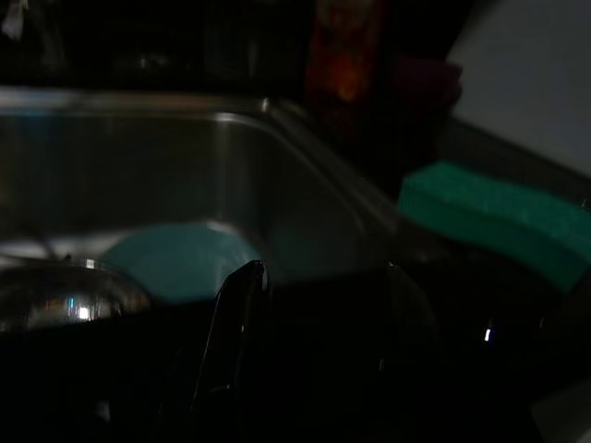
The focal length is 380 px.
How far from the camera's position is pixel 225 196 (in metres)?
0.523

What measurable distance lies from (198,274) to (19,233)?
0.742ft

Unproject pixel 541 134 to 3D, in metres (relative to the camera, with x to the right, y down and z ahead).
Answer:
(0.278, -0.088, 0.421)

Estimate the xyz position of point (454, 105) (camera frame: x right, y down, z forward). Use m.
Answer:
(0.208, -0.140, 0.491)

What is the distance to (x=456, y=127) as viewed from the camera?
47.8 centimetres

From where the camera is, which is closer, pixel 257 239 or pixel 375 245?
pixel 375 245

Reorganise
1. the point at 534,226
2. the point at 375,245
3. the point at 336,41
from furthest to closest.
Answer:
1. the point at 336,41
2. the point at 375,245
3. the point at 534,226

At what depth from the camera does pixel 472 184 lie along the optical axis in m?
0.264

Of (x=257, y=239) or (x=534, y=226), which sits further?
(x=257, y=239)

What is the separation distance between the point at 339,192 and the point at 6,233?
1.349ft

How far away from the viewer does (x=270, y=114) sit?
489 mm

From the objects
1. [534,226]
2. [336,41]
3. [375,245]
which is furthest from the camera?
[336,41]

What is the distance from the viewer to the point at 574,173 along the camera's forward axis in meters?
0.386

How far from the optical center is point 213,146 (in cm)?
49.2

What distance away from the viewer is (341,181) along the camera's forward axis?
1.154 feet

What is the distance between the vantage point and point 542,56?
1.412 ft

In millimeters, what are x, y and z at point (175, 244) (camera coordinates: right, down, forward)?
(-166, 44, 506)

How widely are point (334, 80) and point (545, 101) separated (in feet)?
0.805

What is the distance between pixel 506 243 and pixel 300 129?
0.880 feet

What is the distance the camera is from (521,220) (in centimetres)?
22.6

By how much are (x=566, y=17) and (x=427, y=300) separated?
1.607ft

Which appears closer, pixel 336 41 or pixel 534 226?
pixel 534 226
